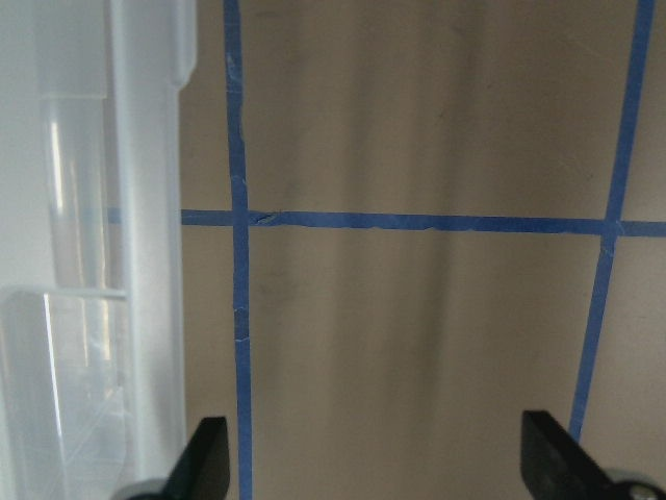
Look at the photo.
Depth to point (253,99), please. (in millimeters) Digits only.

289

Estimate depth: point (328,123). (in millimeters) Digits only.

293

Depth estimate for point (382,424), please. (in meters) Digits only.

0.348

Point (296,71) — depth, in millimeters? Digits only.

285

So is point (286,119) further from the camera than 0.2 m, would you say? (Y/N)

Y

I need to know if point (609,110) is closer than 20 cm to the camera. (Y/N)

N

